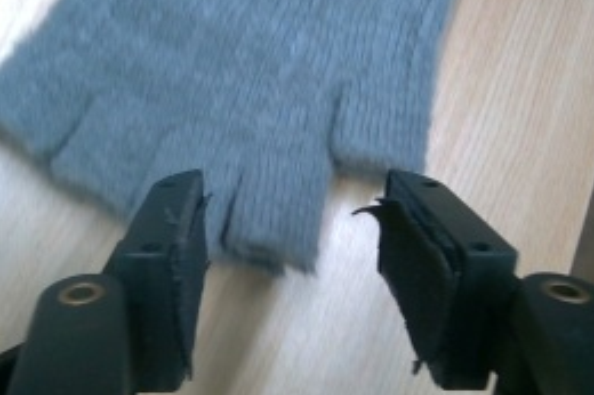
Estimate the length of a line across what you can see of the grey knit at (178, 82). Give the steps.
Real size: about 12.6 cm
Edges: (13, 54), (425, 124)
Apparent size = sqrt((425 - 13)^2 + (124 - 54)^2) = 418 px
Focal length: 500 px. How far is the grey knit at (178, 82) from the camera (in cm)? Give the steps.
Depth = focal length * real size / apparent size = 500 * 12.6 / 418 = 15.1 cm
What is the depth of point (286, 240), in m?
0.142
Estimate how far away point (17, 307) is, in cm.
12.8
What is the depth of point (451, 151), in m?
0.164
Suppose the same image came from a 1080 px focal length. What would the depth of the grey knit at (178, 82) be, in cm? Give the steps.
Depth = focal length * real size / apparent size = 1080 * 12.6 / 418 = 32.6 cm
